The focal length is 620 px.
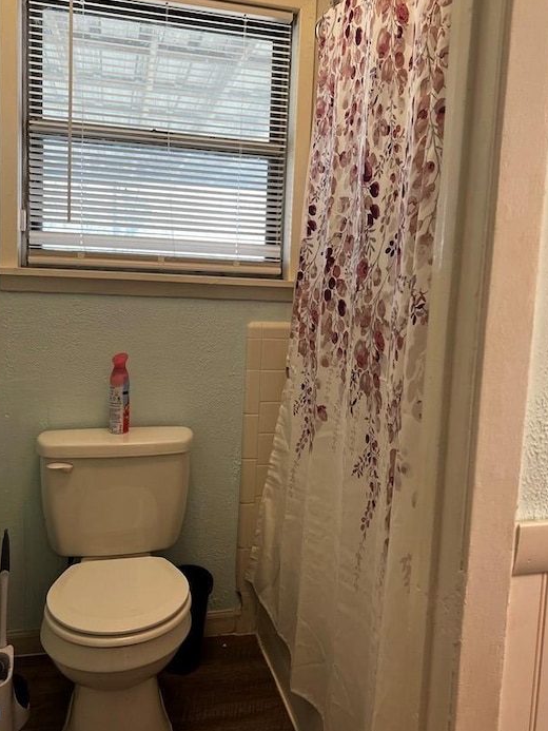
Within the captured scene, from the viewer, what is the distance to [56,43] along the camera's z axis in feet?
6.28

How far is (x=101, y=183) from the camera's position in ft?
6.62

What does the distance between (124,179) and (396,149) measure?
1107 millimetres

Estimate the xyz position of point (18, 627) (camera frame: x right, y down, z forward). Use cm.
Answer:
(-84, 86, 210)

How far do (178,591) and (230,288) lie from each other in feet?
3.12

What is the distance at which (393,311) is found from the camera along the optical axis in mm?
1148

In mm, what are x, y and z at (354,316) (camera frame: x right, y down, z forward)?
(184, -111, 1414)

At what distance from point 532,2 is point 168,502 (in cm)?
165

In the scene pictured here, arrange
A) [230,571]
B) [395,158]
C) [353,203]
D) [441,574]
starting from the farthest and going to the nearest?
[230,571]
[353,203]
[395,158]
[441,574]

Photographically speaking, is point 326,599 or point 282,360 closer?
point 326,599

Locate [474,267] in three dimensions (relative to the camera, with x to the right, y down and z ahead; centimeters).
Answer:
(24, -12, 75)

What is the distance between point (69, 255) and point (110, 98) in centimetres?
52

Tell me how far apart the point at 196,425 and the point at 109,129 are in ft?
3.30

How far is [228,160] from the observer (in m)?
2.10

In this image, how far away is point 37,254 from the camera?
2016 millimetres

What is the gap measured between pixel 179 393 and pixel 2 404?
0.55 m

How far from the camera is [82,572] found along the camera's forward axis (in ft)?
5.85

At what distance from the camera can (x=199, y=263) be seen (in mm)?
2111

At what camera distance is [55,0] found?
1895 millimetres

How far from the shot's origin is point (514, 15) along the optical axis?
2.27 ft

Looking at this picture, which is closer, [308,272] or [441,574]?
[441,574]

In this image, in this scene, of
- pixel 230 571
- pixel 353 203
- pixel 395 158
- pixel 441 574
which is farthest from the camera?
pixel 230 571

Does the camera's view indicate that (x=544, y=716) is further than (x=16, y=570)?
No
